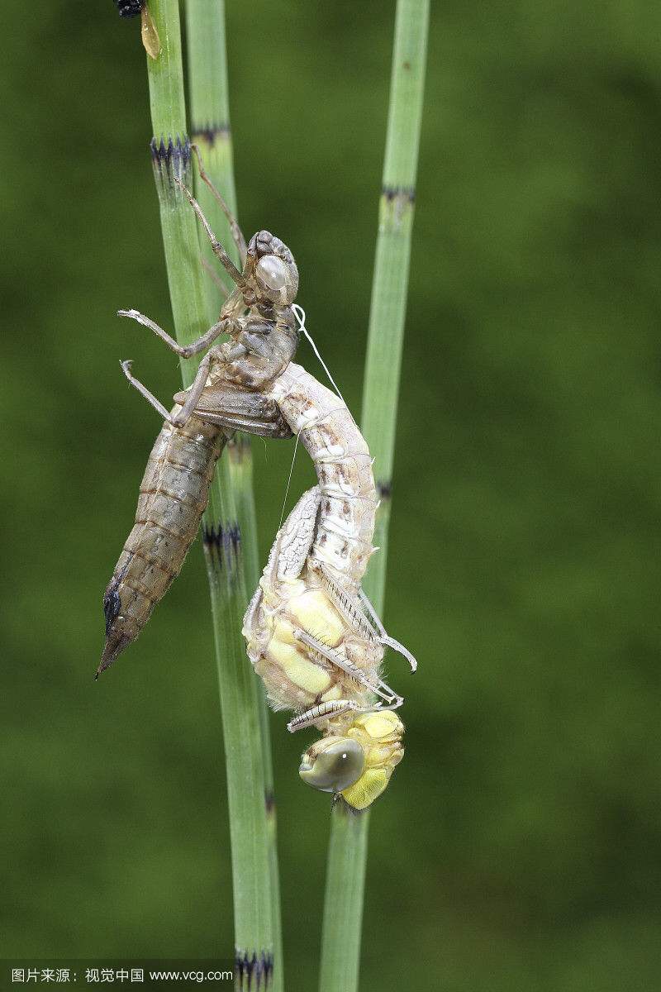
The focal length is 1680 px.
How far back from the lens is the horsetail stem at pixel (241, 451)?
12.2cm
